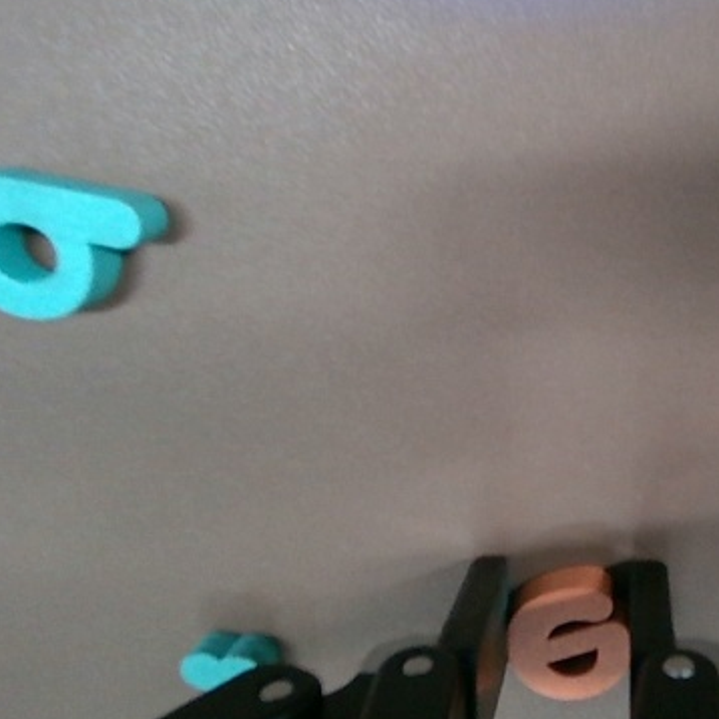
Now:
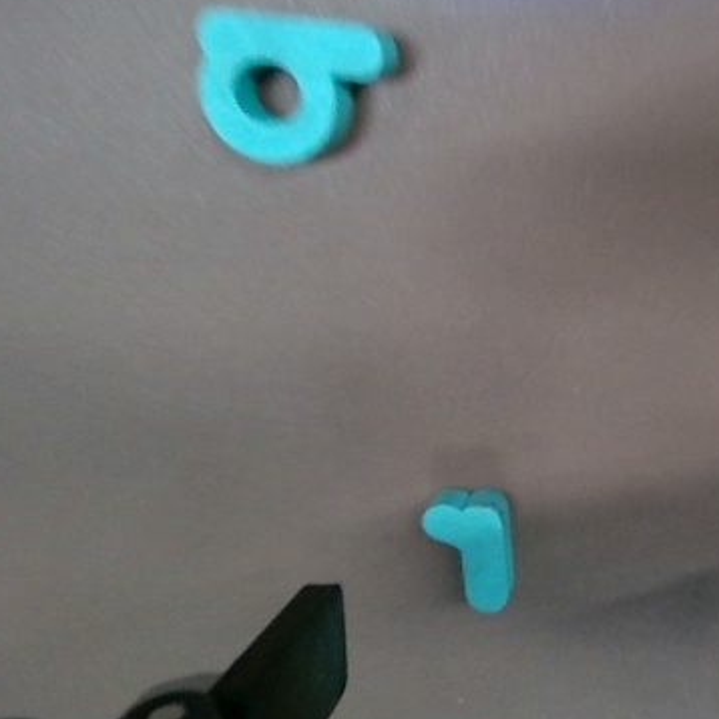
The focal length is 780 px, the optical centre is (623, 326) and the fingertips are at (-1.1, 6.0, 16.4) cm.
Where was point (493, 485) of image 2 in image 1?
[260, 628]
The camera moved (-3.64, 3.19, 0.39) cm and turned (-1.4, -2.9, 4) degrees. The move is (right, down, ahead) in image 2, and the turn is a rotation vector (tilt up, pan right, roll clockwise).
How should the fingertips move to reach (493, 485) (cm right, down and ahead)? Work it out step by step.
Same point in image 1: (260, 628)
Lens distortion: small
With the camera's turn undone = (260, 628) rotated by (1.4, 2.9, -4) degrees = (330, 623)
Disparity in x = 330 − 493 = -163 px
Pixels from centre = 330 − 623 = -293 px
Depth = (focal length × move right − pixels from centre × move ahead) / disparity = (780 × (-3.64) − (-293) × 0.39) / (-163) = (-2839.2 − (-114.27)) / (-163) = -2724.93 / (-163) = 16.7 cm
Right of the camera = (x − centre x) × depth / focal length = (493 − 623) × 16.7 / 780 = -2.8 cm
Down from the camera = (y − centre y) × depth / focal length = (485 − 326) × 16.7 / 780 = 3.4 cm
From the fingertips = (right, down, depth) − fingertips = (-2.8, 3.4, 16.7) − (-1.1, 6.0, 16.4) = (-1.7, -2.6, 0.3) cm
Would the fingertips close on that exact spot? no
